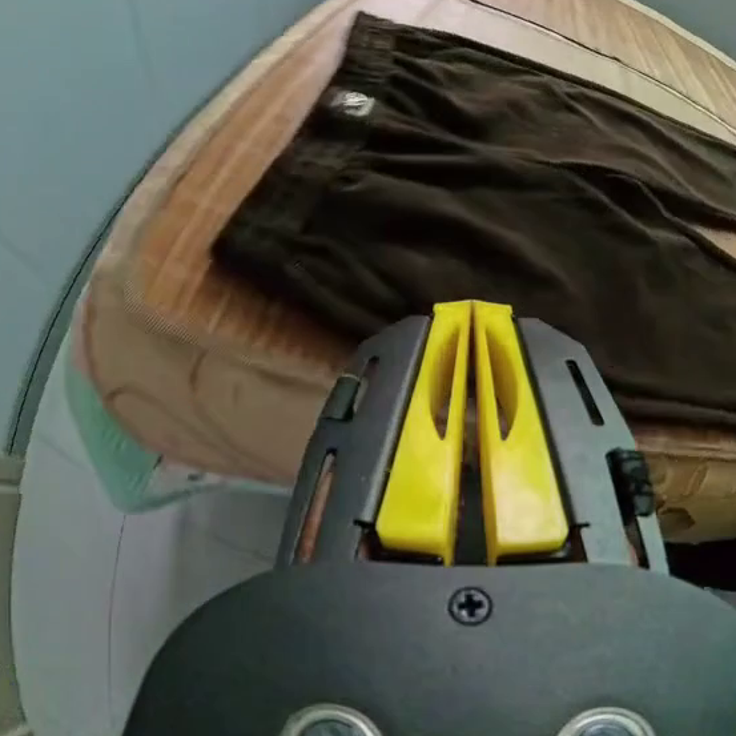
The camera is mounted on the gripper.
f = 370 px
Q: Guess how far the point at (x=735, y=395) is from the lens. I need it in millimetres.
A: Around 298 mm
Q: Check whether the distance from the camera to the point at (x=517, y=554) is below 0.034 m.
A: No
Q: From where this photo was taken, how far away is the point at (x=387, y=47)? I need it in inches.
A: Around 17.3 in
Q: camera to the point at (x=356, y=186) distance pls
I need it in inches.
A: Around 12.9 in
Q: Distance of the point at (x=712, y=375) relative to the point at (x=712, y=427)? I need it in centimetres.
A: Around 6.2 cm
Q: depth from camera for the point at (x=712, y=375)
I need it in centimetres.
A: Around 30.7 cm
